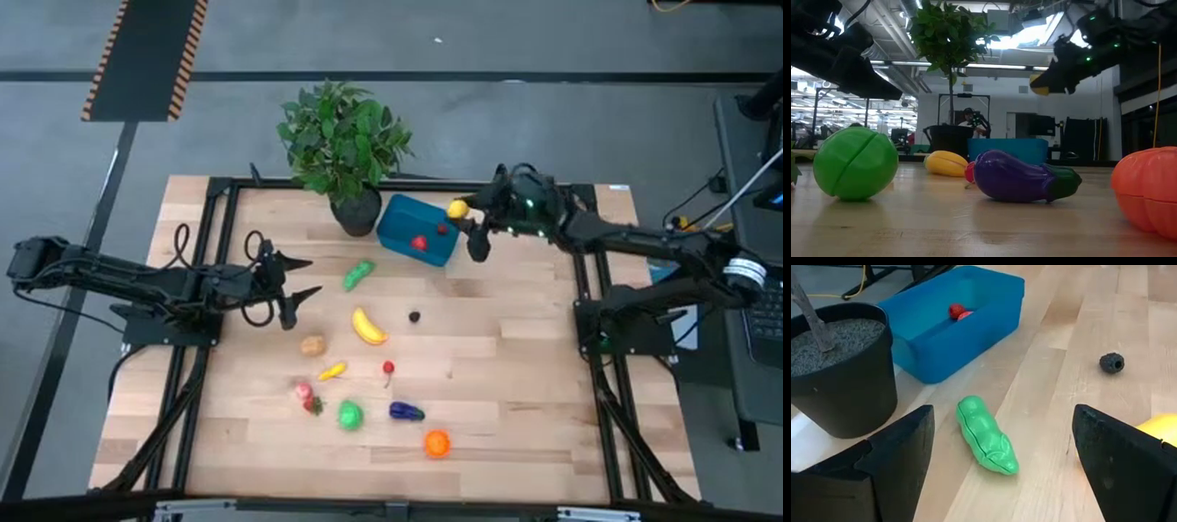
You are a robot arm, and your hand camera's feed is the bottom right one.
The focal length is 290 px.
What left-right and up-down translation of the end effector aligns it with the pea pod seen at (988, 436), leaving depth alone, in mm?
=> Left 3mm and down 75mm
Which way is the dark pot seen at (828, 371), left or right of the gripper jaws?
=> Left
How far ahead along the tool axis is the dark pot seen at (828, 371) from the TCP, in mm?
=> 102mm
By how much should the gripper move forward to bring its tips level with the pea pod seen at (988, 436), in mm?
=> 104mm
